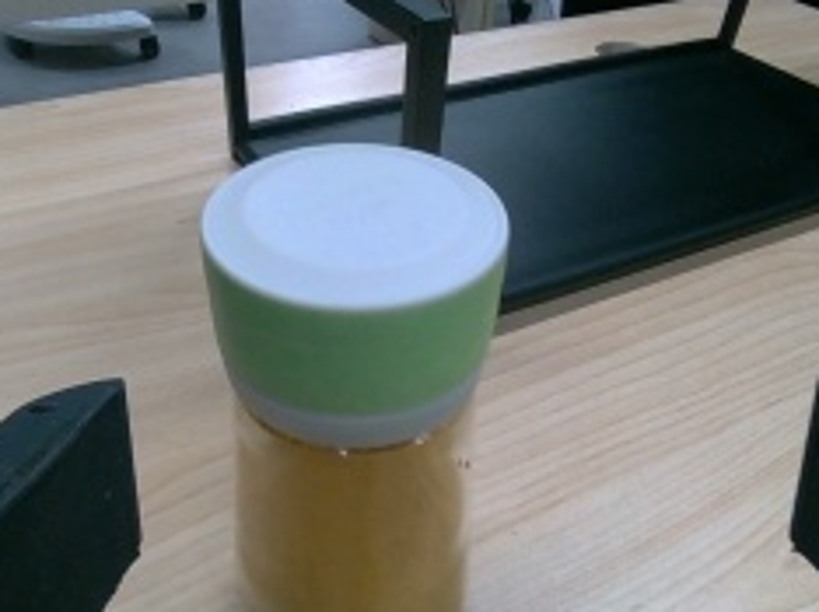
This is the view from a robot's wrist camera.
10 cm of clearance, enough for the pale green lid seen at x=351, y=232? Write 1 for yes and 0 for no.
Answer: 1
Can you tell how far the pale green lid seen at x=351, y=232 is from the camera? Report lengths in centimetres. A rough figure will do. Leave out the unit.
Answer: 15
